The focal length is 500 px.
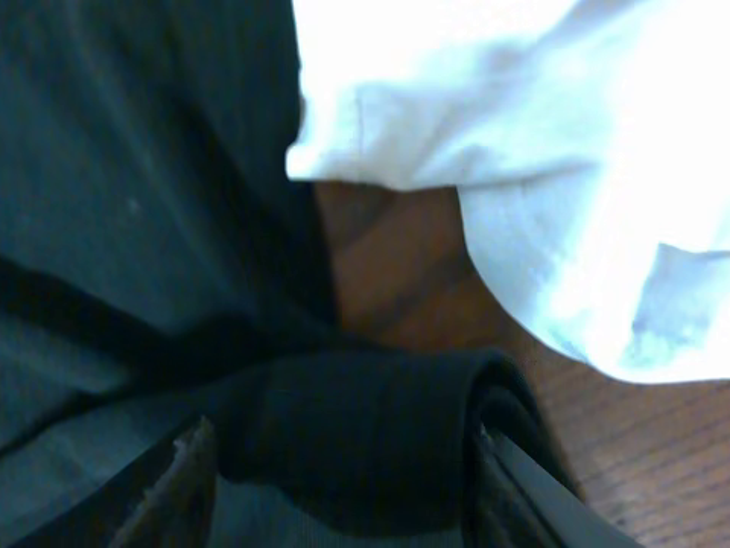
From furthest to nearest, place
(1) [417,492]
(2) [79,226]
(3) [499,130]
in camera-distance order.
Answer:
(2) [79,226]
(3) [499,130]
(1) [417,492]

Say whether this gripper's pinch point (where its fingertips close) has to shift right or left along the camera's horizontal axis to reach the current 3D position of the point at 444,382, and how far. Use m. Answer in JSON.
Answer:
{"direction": "right", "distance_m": 0.020}

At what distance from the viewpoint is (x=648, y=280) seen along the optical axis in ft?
0.356

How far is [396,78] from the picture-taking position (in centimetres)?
11.6

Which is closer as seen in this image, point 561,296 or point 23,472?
point 561,296

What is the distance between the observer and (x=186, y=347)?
13.4cm

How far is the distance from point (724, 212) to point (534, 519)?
79mm

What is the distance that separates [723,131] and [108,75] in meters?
0.150

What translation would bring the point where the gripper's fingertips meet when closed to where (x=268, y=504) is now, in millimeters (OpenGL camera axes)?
(-18, -22, -26)

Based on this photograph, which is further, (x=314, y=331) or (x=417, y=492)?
(x=314, y=331)

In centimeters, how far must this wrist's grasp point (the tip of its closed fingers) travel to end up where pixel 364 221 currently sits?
5.9

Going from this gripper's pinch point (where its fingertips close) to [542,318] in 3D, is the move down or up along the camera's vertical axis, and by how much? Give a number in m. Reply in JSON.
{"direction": "up", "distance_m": 0.024}

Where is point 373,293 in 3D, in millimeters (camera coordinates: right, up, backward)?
(2, -5, -128)

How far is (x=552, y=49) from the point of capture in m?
0.106

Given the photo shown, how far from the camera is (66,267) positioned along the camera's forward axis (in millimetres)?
142

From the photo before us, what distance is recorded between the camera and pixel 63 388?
14.0 cm

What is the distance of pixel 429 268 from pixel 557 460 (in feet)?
0.180

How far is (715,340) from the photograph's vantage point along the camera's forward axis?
105mm

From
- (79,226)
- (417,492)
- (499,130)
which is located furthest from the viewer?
(79,226)

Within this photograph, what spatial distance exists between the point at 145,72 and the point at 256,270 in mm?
64

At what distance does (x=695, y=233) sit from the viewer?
10.5 cm

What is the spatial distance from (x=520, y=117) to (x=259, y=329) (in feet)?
0.265

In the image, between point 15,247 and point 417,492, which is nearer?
point 417,492

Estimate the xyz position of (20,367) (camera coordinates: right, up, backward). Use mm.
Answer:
(-104, -28, -142)

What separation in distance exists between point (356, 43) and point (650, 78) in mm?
64

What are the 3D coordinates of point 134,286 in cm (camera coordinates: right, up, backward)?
(-6.6, -0.4, -13.7)

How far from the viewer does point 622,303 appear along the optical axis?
0.359 ft
